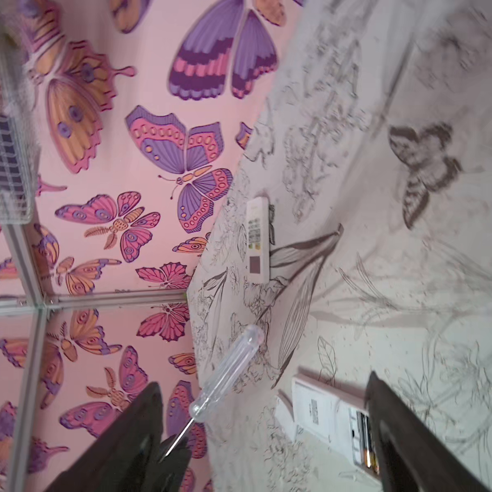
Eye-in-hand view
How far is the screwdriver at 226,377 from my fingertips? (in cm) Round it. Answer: 11 centimeters away.
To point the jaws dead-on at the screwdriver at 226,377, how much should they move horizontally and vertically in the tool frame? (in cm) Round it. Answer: You'd move 2 centimeters to the left and 8 centimeters down.
